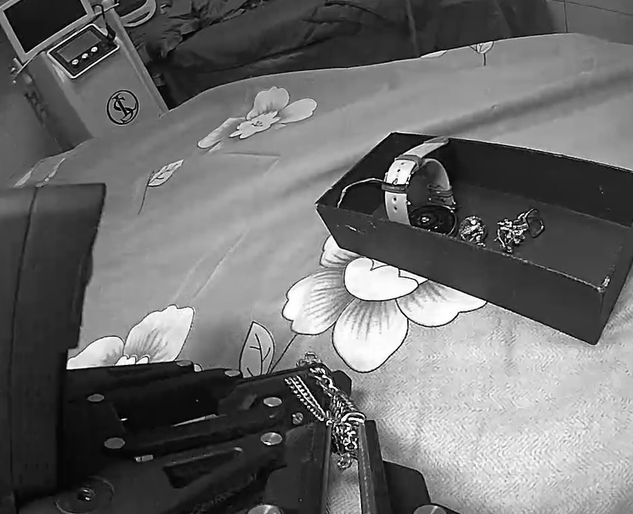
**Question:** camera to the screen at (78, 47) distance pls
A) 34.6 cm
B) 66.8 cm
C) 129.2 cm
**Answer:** C

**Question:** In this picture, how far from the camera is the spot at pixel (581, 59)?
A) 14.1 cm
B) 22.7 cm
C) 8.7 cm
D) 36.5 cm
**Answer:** D

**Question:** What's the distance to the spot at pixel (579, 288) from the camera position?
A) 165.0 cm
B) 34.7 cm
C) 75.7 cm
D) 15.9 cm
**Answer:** D

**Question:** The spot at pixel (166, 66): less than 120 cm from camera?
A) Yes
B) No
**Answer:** B

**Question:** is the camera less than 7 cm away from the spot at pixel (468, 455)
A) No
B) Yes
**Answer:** A

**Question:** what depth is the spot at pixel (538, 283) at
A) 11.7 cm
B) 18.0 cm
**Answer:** B

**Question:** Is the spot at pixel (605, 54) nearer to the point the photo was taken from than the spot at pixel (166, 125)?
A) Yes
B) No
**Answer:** A

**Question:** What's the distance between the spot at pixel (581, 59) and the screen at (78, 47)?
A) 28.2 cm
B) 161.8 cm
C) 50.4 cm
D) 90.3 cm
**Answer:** B

